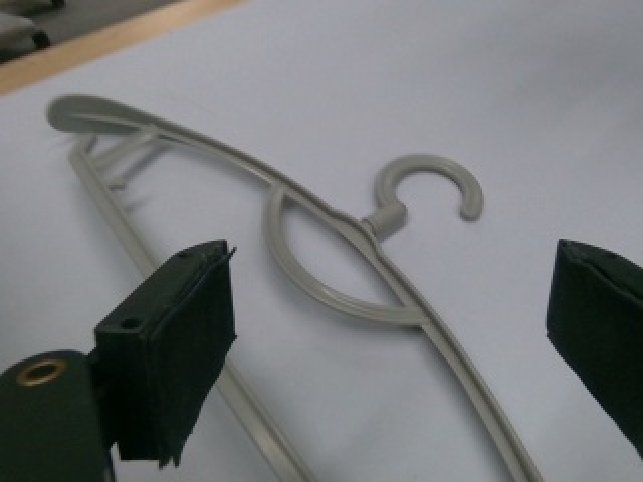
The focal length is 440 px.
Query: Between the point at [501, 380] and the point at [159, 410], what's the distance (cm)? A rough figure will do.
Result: Around 16 centimeters
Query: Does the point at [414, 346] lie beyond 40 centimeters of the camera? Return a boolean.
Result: False
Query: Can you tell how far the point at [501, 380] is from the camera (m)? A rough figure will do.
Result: Around 0.19 meters
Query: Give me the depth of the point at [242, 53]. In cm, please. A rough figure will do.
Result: Around 38 centimeters
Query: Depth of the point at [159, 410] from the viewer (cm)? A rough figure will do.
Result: Around 7 centimeters
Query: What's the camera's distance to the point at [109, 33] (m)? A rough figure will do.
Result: Around 0.45 meters
